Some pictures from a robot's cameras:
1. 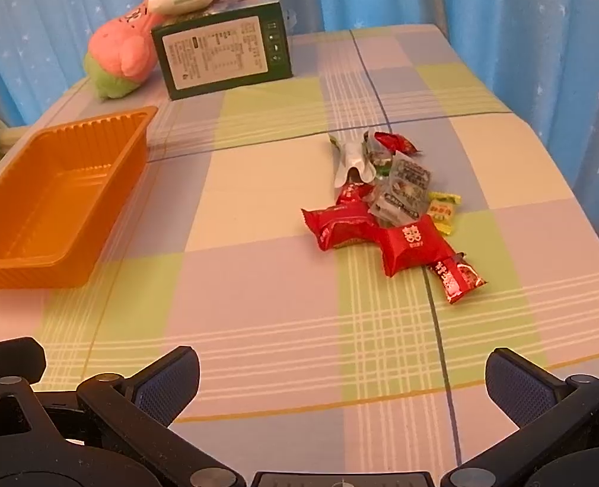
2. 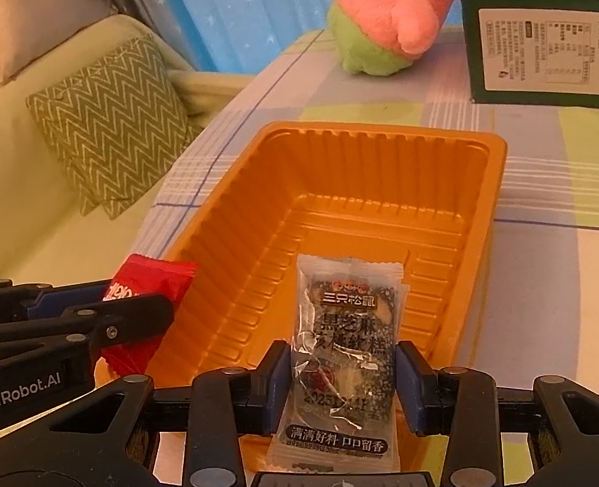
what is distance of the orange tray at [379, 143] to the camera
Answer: Close to 35.2 cm.
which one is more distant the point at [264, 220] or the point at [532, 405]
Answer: The more distant is the point at [264, 220].
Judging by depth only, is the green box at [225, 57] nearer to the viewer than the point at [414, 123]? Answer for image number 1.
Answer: no
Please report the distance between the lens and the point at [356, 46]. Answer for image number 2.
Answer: About 50.4 cm from the camera.
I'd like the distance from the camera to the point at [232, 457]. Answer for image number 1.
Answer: Looks like 27.6 cm.
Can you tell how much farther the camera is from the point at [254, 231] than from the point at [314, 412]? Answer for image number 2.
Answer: Around 24.9 cm deeper.
